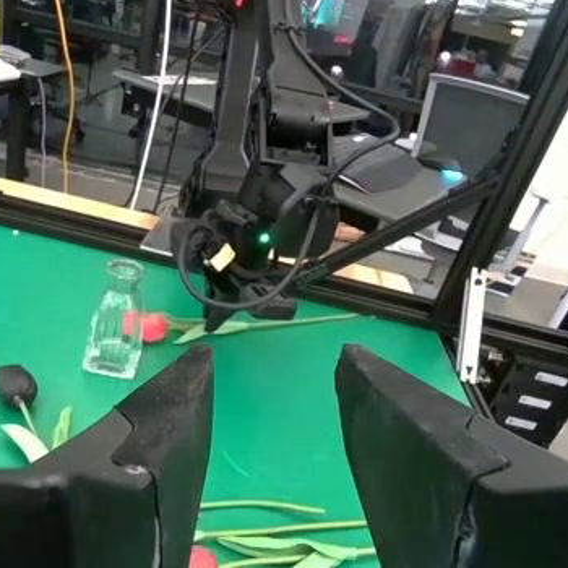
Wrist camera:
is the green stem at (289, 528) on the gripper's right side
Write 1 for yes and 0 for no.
1
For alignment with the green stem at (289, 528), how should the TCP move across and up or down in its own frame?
2in right, 10in down
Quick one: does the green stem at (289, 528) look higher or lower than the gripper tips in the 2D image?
lower
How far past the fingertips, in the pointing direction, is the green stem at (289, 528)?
8in
